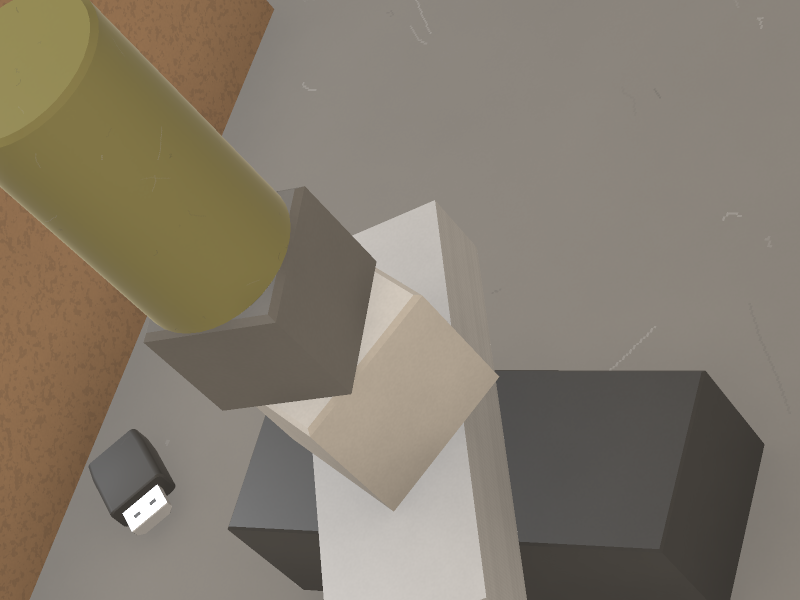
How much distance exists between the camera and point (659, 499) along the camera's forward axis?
1.740 ft

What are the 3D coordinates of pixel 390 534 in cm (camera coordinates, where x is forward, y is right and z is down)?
(53.4, -0.2, 5.7)

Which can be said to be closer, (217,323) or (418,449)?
(217,323)

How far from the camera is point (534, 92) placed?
68.2cm

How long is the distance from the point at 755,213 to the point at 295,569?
163 mm

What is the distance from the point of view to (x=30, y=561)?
2.222 feet

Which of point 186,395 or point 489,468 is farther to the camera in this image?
point 186,395

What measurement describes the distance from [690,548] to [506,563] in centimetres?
4.6

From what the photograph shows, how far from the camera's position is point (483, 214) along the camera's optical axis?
66.6 centimetres

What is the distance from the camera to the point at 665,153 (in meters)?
0.642

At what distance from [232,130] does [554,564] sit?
249mm

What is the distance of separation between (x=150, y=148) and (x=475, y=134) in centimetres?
24.9

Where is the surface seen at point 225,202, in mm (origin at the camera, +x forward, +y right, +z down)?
(468, -37, -21)

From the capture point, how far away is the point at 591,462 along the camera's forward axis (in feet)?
1.792

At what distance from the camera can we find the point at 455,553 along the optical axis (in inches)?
20.53

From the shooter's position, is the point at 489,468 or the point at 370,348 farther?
the point at 489,468

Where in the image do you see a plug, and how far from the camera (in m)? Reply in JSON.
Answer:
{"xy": [133, 482], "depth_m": 0.667}

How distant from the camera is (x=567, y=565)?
0.548m
